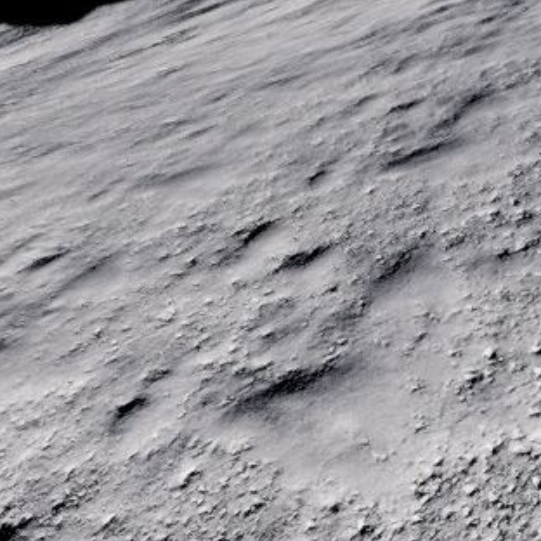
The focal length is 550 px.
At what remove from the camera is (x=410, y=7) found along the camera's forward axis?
14.3 meters

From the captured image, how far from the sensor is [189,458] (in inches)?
166

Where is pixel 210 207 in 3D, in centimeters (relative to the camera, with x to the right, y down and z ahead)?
(-77, -87, 805)

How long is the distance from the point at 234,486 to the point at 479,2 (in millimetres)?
12712

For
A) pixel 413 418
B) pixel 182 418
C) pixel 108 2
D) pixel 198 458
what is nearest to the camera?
pixel 413 418

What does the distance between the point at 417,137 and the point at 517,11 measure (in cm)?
578

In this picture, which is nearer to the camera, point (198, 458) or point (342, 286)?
point (198, 458)

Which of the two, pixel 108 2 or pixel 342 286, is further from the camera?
pixel 108 2

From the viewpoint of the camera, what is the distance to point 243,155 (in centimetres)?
936

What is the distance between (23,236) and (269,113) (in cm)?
470

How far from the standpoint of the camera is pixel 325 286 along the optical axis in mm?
5526

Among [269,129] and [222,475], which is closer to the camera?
[222,475]

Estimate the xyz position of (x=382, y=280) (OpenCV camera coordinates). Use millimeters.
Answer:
(1108, 97, 5298)

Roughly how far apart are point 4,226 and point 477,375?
8673 millimetres

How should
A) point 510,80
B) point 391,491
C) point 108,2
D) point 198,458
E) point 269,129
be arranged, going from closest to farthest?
point 391,491, point 198,458, point 510,80, point 269,129, point 108,2

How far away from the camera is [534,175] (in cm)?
589

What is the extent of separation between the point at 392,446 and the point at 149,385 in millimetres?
2387

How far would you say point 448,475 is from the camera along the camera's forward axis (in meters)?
3.29

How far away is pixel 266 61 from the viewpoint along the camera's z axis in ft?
46.8

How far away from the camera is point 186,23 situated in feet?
76.3

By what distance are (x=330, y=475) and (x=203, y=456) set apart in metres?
1.04

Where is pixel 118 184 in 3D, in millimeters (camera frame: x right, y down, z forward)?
(-2484, -1434, 10066)

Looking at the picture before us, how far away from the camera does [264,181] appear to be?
8201 millimetres
